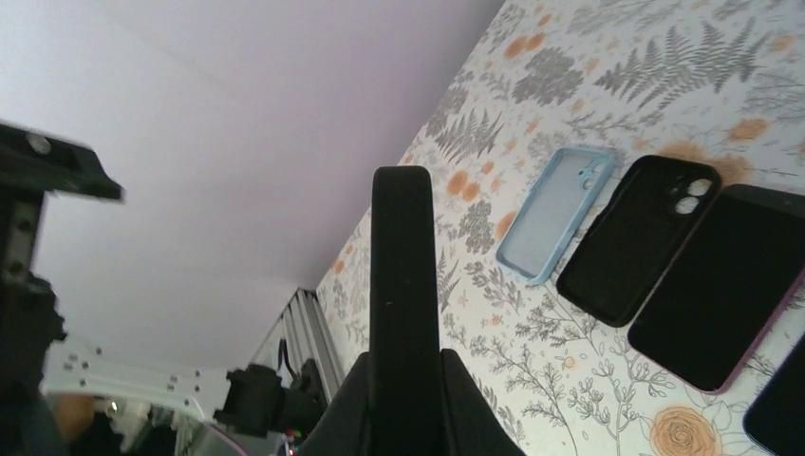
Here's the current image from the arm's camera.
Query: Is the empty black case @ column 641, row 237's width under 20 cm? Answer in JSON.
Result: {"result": true}
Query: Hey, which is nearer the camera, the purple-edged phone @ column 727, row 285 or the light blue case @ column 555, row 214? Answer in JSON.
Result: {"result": "purple-edged phone"}
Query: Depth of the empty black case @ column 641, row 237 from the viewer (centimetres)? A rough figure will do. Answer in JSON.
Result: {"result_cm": 35}
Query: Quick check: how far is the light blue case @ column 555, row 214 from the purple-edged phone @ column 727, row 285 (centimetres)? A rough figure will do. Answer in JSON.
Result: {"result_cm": 17}
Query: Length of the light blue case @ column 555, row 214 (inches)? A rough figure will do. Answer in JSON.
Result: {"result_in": 6}
